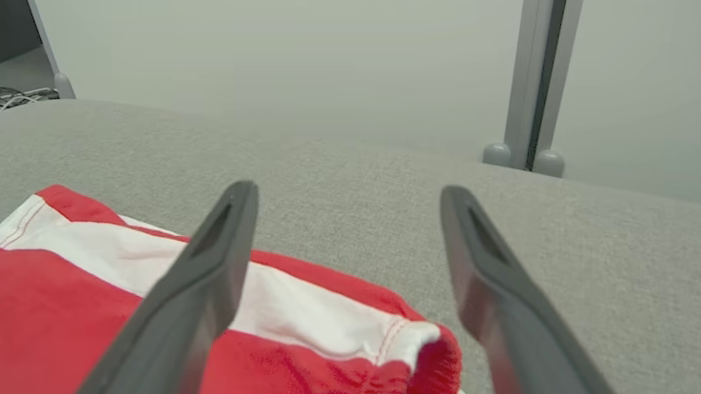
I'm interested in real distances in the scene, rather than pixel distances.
Calculate the distance from pixel <414, 145> to pixel <80, 88>.
About 780 mm.
What's the z-distance of pixel <80, 88> from the camera?
Estimated at 1029 mm.
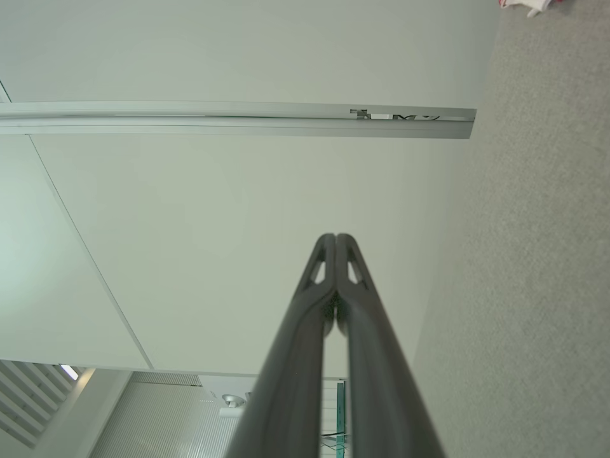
Calculate the distance from pixel <215, 28> to pixel <552, 333>.
About 680 mm.
What's the z-distance of pixel <318, 211> from the camera?
Estimated at 793 mm.
